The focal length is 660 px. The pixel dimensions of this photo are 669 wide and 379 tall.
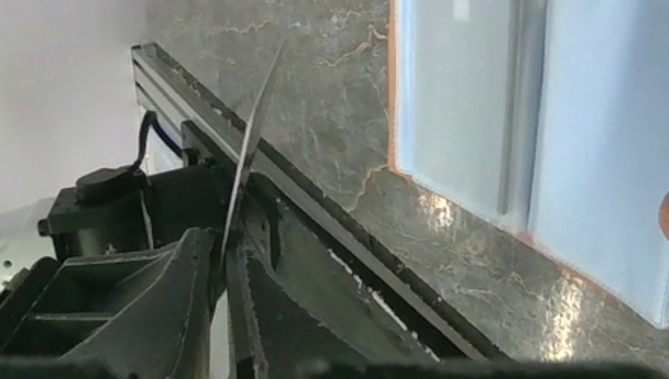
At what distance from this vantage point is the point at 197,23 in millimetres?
537

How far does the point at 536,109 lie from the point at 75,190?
0.378m

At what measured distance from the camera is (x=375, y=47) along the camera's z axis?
12.45 inches

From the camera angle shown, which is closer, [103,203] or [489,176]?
[489,176]

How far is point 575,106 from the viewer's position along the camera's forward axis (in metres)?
0.213

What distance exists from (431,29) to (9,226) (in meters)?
0.357

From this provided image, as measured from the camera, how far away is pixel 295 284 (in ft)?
1.549

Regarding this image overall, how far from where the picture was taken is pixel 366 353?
1.321 feet

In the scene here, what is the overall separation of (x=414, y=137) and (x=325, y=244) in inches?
5.81

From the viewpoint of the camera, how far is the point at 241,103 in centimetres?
49.2

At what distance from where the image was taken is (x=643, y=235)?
197mm

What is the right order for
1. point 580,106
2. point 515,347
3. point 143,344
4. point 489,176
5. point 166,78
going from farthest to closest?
point 166,78, point 515,347, point 489,176, point 580,106, point 143,344

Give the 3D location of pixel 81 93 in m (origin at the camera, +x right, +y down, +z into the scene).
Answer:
(-0.307, -0.117, 0.754)

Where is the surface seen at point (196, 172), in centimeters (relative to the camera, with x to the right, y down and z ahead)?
(-11.3, -1.4, 52.3)

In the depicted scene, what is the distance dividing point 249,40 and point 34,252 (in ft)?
0.732

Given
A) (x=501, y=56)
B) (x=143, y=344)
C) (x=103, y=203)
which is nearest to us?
(x=143, y=344)

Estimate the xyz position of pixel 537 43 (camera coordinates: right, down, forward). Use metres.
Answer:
(0.064, -0.047, 0.221)

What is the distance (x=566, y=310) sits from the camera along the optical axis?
253mm

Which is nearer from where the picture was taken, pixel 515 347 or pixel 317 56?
pixel 515 347

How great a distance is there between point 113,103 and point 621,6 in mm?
691

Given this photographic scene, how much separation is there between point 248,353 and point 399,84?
8.78 inches

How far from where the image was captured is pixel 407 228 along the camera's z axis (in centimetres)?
33.1

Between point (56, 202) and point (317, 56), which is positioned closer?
point (317, 56)
